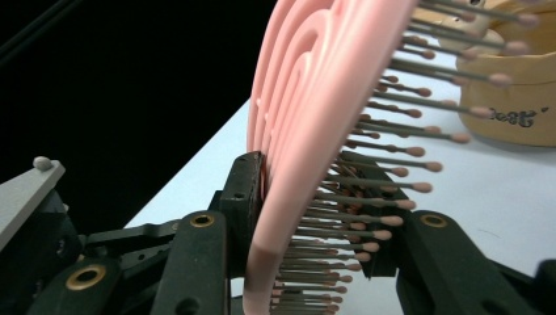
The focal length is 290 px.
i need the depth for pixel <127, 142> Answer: Roughly 104.8 centimeters from the viewpoint.
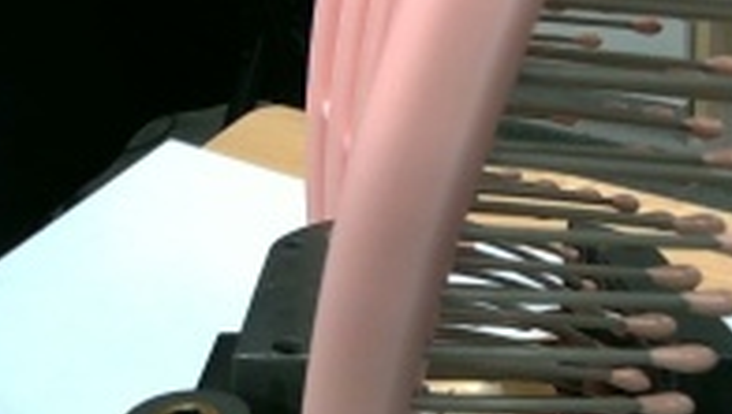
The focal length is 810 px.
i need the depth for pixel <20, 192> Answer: Roughly 140.6 centimeters from the viewpoint.
